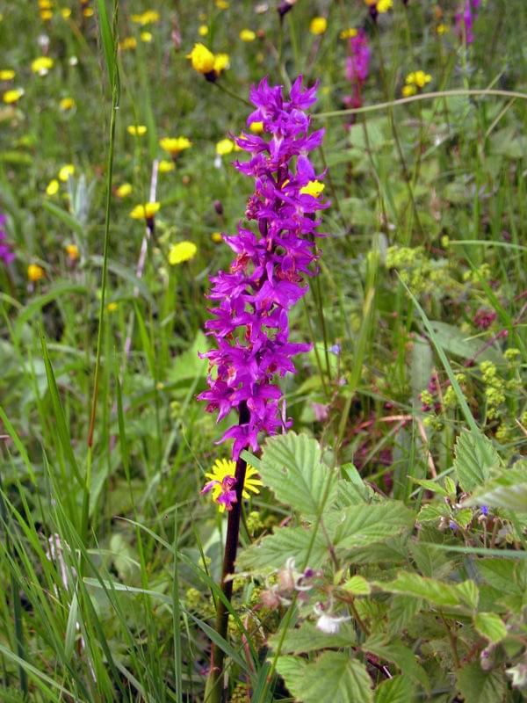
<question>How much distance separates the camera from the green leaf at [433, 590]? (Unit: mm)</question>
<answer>Around 449mm.</answer>
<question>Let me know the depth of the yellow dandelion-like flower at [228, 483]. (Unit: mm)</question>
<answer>It's roughly 555mm from the lens.</answer>
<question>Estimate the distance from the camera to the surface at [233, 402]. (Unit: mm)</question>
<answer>The depth is 535mm.</answer>
